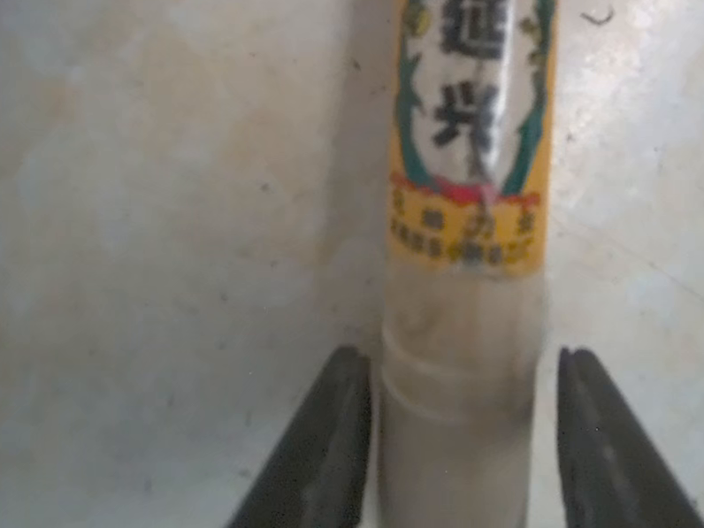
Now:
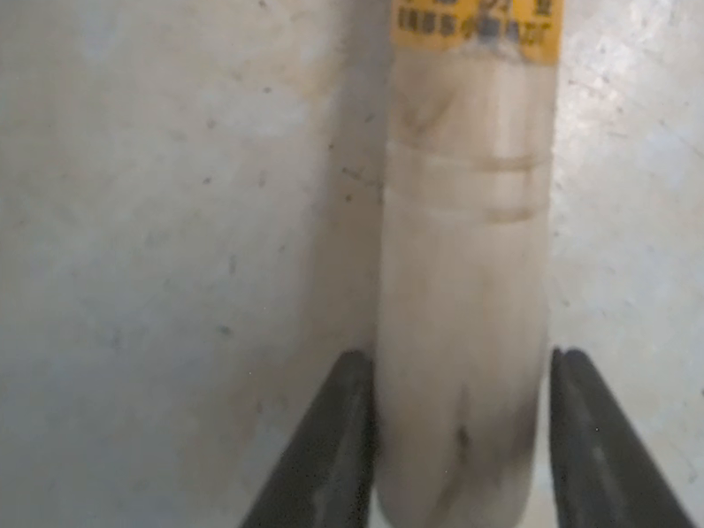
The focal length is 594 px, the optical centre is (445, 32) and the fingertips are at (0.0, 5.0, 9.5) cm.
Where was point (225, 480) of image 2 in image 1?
out of view
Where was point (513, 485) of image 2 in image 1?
out of view
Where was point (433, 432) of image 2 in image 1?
out of view
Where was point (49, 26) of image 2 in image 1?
[72, 223]
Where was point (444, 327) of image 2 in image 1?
[434, 508]
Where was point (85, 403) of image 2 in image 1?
out of view
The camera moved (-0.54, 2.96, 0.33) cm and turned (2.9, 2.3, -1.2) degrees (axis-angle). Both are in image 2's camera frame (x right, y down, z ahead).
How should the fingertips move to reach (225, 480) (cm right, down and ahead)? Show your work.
Same point in image 1: out of view, so can't triangulate
Depth by eye ~ 9.0 cm
Right of the camera ~ -3.4 cm
Down from the camera ~ 6.4 cm
From the fingertips = (right, down, depth) - fingertips = (-3.4, 6.4, 9.0) - (0.0, 5.0, 9.5) = (-3.4, 1.4, -0.5) cm
Between the fingers? maybe
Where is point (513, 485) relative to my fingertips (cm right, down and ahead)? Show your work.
Same point in image 1: out of view, so can't triangulate
Depth by eye ~ 8.0 cm
Right of the camera ~ 0.9 cm
Down from the camera ~ 5.7 cm
From the fingertips = (right, down, depth) - fingertips = (0.9, 5.7, 8.0) - (0.0, 5.0, 9.5) = (0.9, 0.7, -1.5) cm
Between the fingers? yes
